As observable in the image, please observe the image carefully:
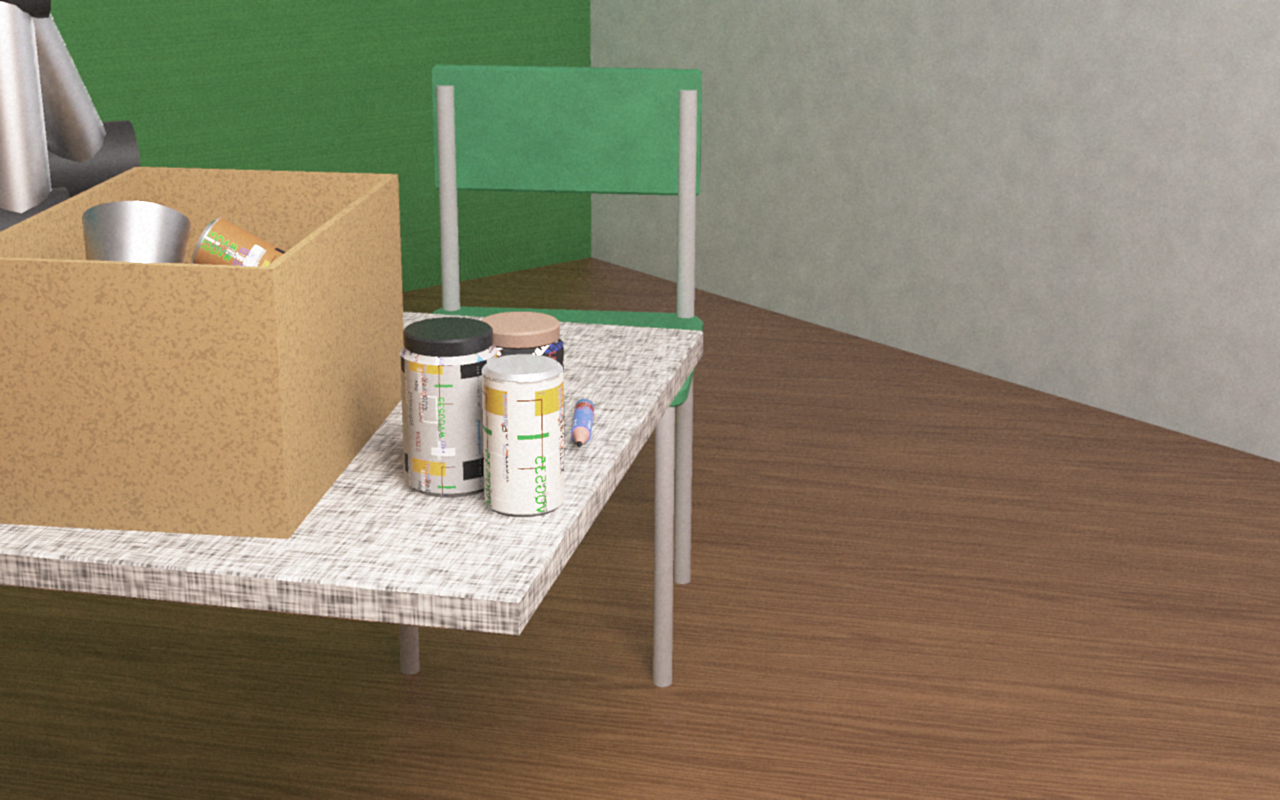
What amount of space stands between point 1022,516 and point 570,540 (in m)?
2.030

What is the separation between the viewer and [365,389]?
167.2 centimetres

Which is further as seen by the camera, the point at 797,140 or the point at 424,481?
the point at 797,140

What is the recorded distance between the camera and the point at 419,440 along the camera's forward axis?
153.9 centimetres

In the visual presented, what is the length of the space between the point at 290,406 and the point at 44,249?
0.976ft

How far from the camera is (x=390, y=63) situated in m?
4.724

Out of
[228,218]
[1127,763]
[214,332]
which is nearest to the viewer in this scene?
[214,332]

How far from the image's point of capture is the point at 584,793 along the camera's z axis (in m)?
2.427

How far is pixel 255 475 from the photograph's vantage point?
1.450 meters

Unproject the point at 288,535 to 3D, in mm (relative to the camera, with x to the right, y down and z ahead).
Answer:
(-279, 107, 1463)

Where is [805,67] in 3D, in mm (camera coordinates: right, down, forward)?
(402, -808, 4485)

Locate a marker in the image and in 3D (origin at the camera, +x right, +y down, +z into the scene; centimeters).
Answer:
(582, 422), at (-5.2, 2.1, 168.4)

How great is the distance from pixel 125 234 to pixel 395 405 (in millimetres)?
367

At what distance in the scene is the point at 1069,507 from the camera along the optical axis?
342.6cm

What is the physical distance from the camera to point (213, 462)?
1.451 meters

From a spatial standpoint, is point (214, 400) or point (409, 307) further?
point (409, 307)

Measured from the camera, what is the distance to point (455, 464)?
153.8 cm

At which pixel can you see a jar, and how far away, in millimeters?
(444,404), 1522 millimeters

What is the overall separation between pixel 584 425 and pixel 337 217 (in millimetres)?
293
